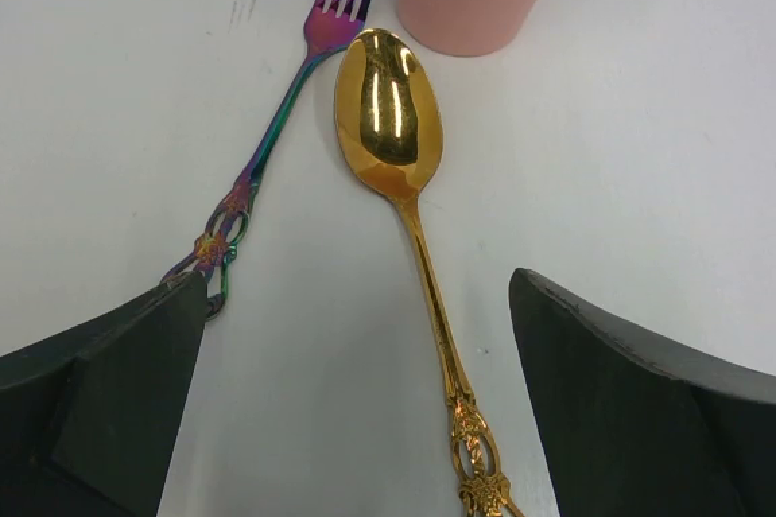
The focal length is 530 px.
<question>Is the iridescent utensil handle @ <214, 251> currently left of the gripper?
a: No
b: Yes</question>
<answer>b: Yes</answer>
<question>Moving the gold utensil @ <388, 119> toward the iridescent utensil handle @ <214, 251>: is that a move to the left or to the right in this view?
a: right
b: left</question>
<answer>b: left</answer>
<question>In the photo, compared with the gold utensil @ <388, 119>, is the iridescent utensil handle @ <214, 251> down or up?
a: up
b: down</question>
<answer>b: down</answer>
